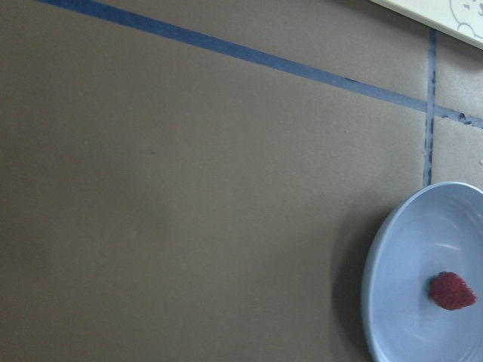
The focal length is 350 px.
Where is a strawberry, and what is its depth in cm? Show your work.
Location: (450, 292)
Opposite edges: (439, 306), (464, 280)
Apparent size = sqrt((464 - 439)^2 + (306 - 280)^2) = 36 px
Physical size: about 3.0 cm
Distance = focal length * physical size / apparent size = 350 * 3.0 / 36 = 29.2 cm
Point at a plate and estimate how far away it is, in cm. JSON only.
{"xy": [430, 237], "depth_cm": 30.7}
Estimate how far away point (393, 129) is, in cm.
31.0
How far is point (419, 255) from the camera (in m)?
0.303
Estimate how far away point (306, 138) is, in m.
0.278
